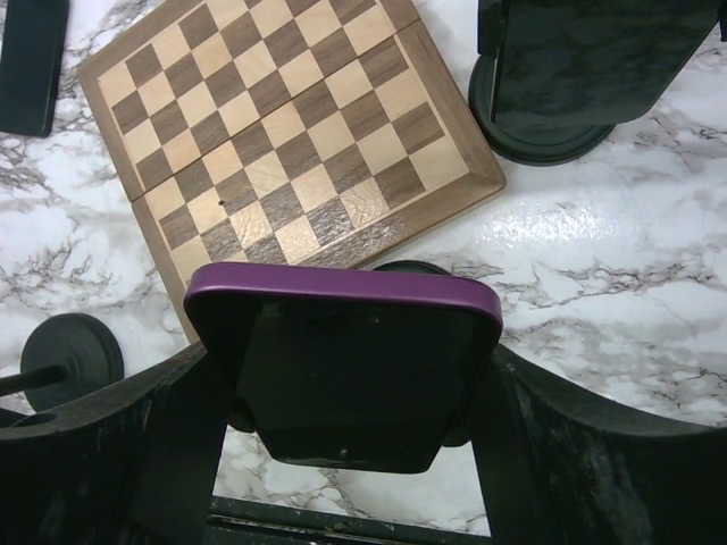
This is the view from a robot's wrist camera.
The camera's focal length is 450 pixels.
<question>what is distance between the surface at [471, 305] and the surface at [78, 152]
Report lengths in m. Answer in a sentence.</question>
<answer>The distance from the surface at [471, 305] to the surface at [78, 152] is 0.482 m.</answer>
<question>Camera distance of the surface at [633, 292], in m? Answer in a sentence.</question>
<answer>Along the camera's viewing axis, the surface at [633, 292] is 0.321 m out.</answer>
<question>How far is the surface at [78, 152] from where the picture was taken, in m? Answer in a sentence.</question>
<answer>The estimated depth of the surface at [78, 152] from the camera is 0.440 m.</answer>
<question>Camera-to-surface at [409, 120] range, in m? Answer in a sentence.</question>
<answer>The range from the camera to the surface at [409, 120] is 0.335 m.</answer>
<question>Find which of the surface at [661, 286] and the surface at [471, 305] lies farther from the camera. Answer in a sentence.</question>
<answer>In terms of distance to the camera, between the surface at [661, 286] and the surface at [471, 305] the larger belongs to the surface at [661, 286].</answer>
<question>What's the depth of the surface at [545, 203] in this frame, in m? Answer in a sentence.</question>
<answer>The camera sees the surface at [545, 203] at a depth of 0.336 m.</answer>
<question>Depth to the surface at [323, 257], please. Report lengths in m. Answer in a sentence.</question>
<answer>The scene depth at the surface at [323, 257] is 0.352 m.</answer>
